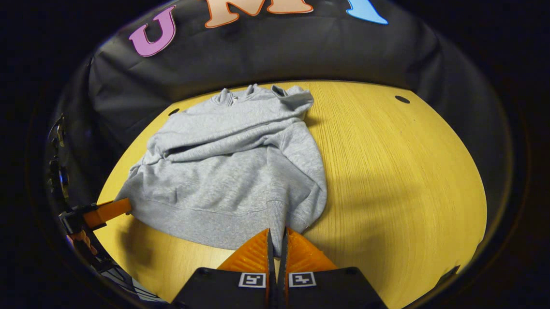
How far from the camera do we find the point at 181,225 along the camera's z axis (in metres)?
0.169

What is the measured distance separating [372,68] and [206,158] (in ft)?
2.000

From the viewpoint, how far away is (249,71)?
0.473 meters

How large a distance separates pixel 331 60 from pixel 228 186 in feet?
1.722

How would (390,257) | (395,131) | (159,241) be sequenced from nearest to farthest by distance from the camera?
(390,257) → (159,241) → (395,131)

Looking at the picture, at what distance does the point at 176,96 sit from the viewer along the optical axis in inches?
21.81

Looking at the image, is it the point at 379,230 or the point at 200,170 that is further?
the point at 200,170

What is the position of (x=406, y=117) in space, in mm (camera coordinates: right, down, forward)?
(337, -120, 284)

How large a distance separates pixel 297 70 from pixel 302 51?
0.082 meters

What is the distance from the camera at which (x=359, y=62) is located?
15.26 inches

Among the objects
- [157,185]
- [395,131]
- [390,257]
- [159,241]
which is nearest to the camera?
[390,257]

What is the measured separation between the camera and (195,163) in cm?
25.2

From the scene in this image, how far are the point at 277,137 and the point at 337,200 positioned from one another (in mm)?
135

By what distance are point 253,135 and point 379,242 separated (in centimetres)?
24.5

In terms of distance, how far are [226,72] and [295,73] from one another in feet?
0.817

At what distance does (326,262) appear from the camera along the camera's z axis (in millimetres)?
74

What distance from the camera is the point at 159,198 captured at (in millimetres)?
200

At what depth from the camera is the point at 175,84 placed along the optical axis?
0.498 m

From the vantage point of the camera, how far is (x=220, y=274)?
5.6 cm

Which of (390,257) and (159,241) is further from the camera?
(159,241)

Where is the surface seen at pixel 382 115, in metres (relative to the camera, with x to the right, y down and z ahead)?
(0.254, -0.111, 0.294)

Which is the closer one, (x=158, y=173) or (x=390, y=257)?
(x=390, y=257)

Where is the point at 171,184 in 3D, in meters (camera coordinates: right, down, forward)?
(-0.177, 0.055, 0.218)
